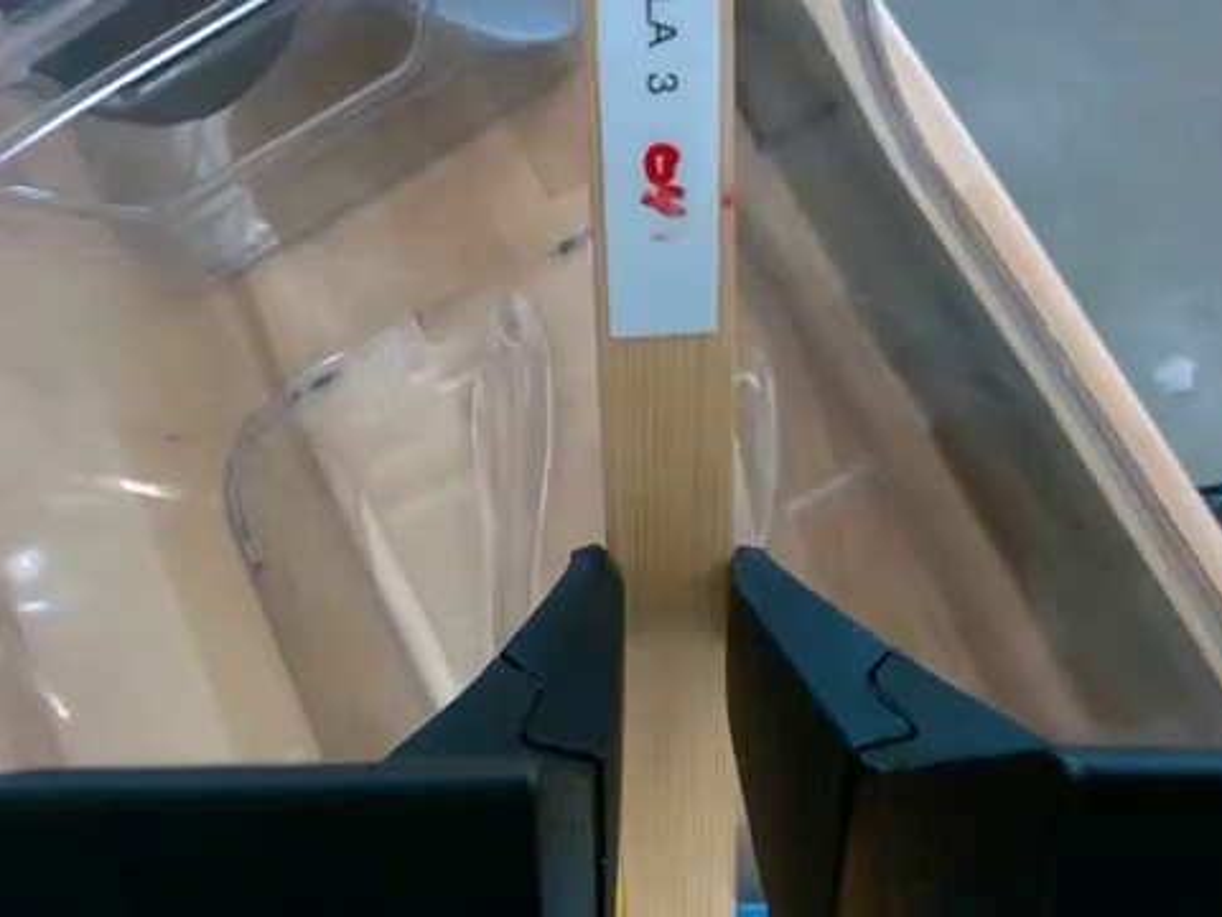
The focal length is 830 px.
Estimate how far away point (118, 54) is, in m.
0.231
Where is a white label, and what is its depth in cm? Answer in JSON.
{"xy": [668, 233], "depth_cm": 8.9}
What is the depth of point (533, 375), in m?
0.202
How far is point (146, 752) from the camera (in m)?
0.203
